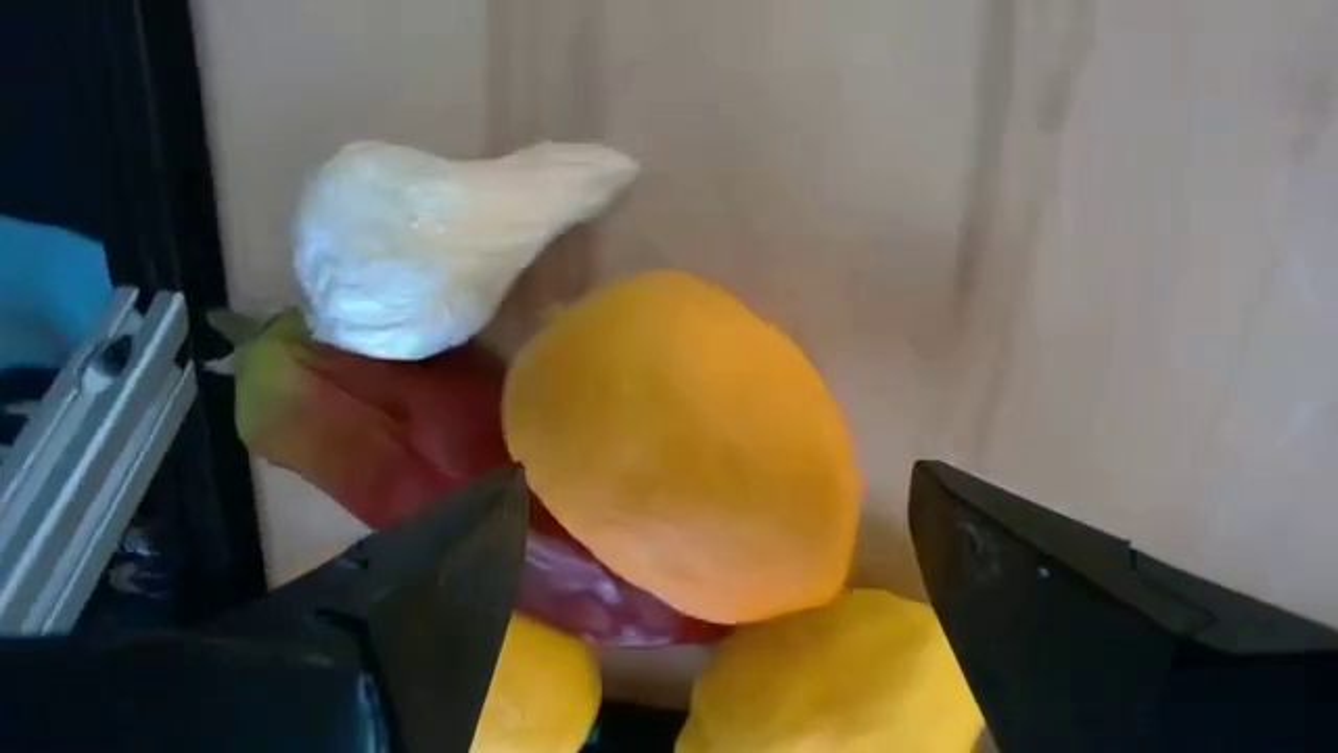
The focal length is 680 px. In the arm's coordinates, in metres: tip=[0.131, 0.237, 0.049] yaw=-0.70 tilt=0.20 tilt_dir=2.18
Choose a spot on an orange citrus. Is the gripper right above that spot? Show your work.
Orange citrus: at (688, 448)
Where the gripper would land: (738, 475)
Error right in the image: about -0.009 m
Error up in the image: about 0.004 m
Image right, in the arm's axes = (cos(yaw), sin(yaw)) = (cos(-0.70), sin(-0.70)) = (0.765, -0.644)
Image up, in the arm's axes = (-sin(yaw), cos(yaw)) = (0.644, 0.765)
Move = error right * image right + error up * image up = -0.009 * (0.765, -0.644) + 0.004 * (0.644, 0.765) = (-0.004, 0.009) m
Target = tip + move = (0.131, 0.237) + (-0.004, 0.009) = (0.127, 0.246) m
Distance to move = sqrt((-0.004)^2 + 0.009^2) = 0.010 m
Lined up (within 0.02 m)? 0.010 < 0.02, so yes
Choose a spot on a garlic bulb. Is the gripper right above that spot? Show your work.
Garlic bulb: at (429, 241)
Where the gripper would land: (738, 475)
Error right in the image: about -0.058 m
Error up in the image: about 0.036 m
Image right, in the arm's axes = (cos(yaw), sin(yaw)) = (cos(-0.70), sin(-0.70)) = (0.765, -0.644)
Image up, in the arm's axes = (-sin(yaw), cos(yaw)) = (0.644, 0.765)
Move = error right * image right + error up * image up = -0.058 * (0.765, -0.644) + 0.036 * (0.644, 0.765) = (-0.021, 0.065) m
Target = tip + move = (0.131, 0.237) + (-0.021, 0.065) = (0.110, 0.302) m
Distance to move = sqrt((-0.021)^2 + 0.065^2) = 0.068 m
Lined up (within 0.02 m)? 0.068 >= 0.02, so no
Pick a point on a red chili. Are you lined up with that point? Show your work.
Red chili: at (400, 448)
Where the gripper would land: (738, 475)
Error right in the image: about -0.069 m
Error up in the image: about -0.005 m, after correcting for the viewing angle (in raw pixels, the point is above the landing spot)
Image right, in the arm's axes = (cos(yaw), sin(yaw)) = (cos(-0.70), sin(-0.70)) = (0.765, -0.644)
Image up, in the arm's axes = (-sin(yaw), cos(yaw)) = (0.644, 0.765)
Move = error right * image right + error up * image up = -0.069 * (0.765, -0.644) + (-0.005) * (0.644, 0.765) = (-0.056, 0.041) m
Target = tip + move = (0.131, 0.237) + (-0.056, 0.041) = (0.075, 0.278) m
Distance to move = sqrt((-0.056)^2 + 0.041^2) = 0.069 m
Lined up (within 0.02 m)? 0.069 >= 0.02, so no
